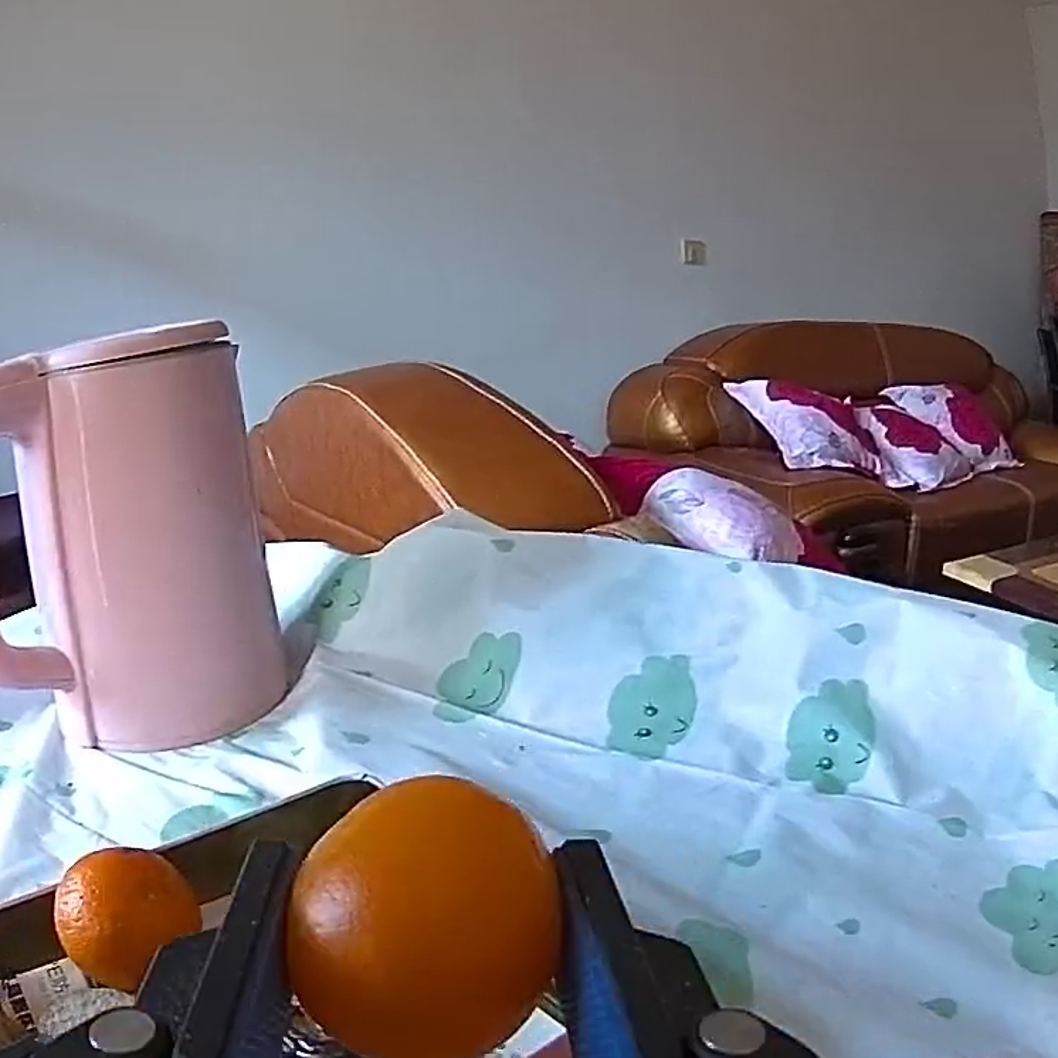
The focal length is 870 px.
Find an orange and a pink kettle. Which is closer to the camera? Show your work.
Orange: at (426, 928), depth ~ 9.7 cm
Pink kettle: at (126, 429), depth ~ 39.5 cm
Comparison: 9.7 < 39.5
Answer: orange
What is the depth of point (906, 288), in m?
3.025
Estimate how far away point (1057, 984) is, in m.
0.223
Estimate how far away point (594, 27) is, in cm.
232.0
